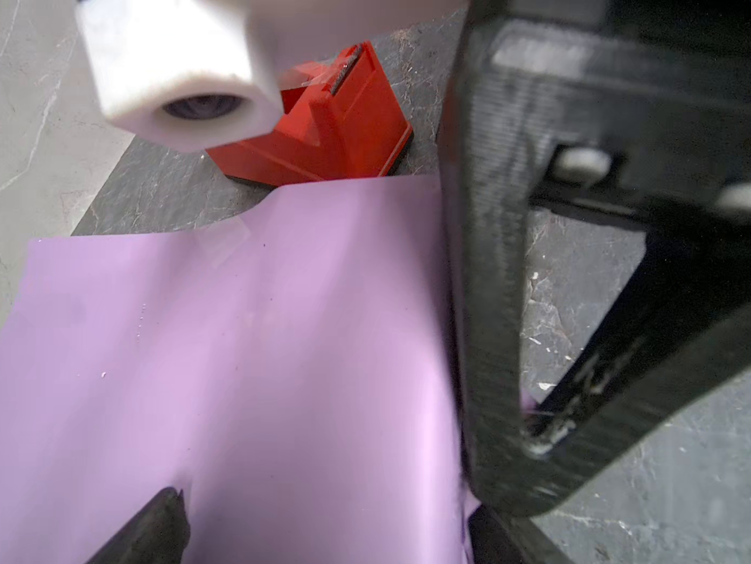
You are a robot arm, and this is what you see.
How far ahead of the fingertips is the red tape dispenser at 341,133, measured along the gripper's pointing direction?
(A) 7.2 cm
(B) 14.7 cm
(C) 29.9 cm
B
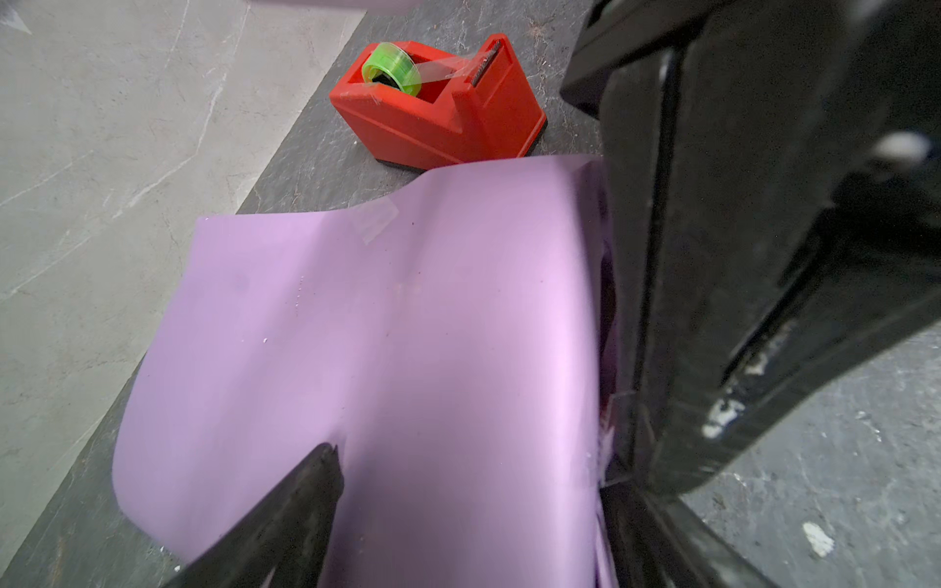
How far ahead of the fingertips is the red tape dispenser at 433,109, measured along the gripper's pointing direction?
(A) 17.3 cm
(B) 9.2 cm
A
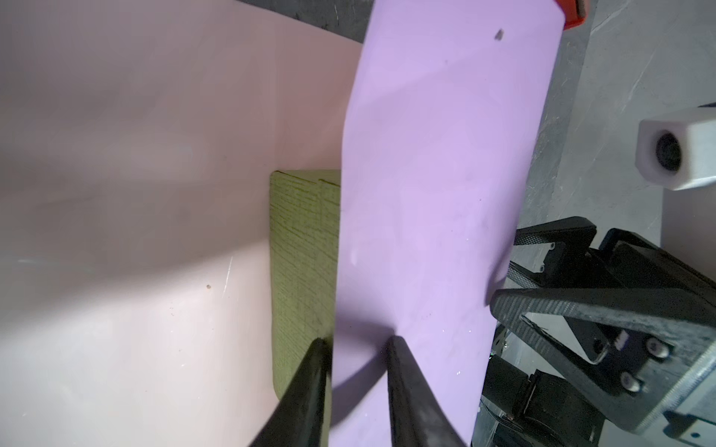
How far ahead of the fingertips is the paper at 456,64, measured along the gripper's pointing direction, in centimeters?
1.9 cm.
